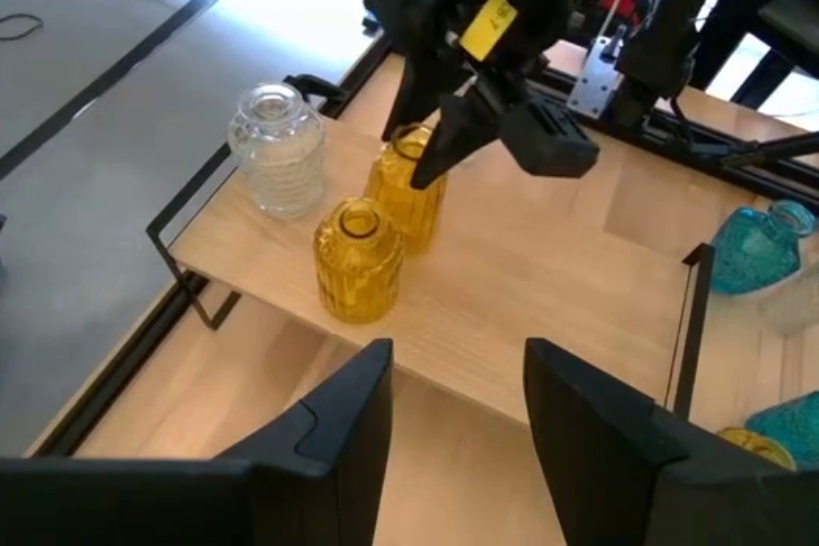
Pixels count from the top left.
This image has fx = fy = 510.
Q1. I want to know the distance between the gripper fingertips and the amber vase at pixel (359, 239).
A1. Approximately 22.1 centimetres.

